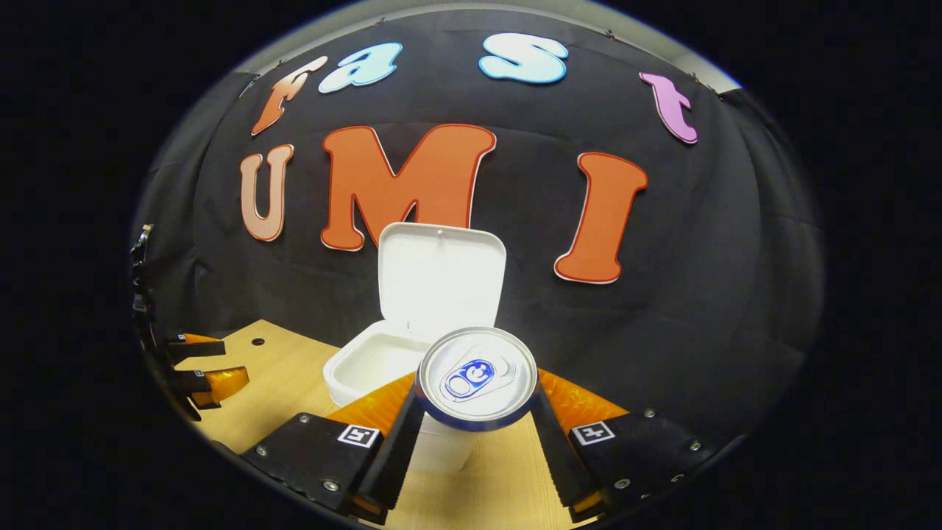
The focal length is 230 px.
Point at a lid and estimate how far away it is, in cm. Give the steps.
Pixel: (439, 260)
Edge pixels: (379, 277), (501, 291)
Size in pixels = sqrt((501 - 379)**2 + (291 - 277)**2) = 123 px
Real size ~ 18.5 cm
Depth = focal length * real size / size in pixels = 230 * 18.5 / 123 = 34.6 cm
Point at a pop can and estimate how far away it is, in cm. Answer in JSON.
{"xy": [475, 376], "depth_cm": 10.7}
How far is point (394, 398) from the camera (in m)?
0.102
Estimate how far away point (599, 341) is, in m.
0.523
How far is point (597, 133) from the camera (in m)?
0.313
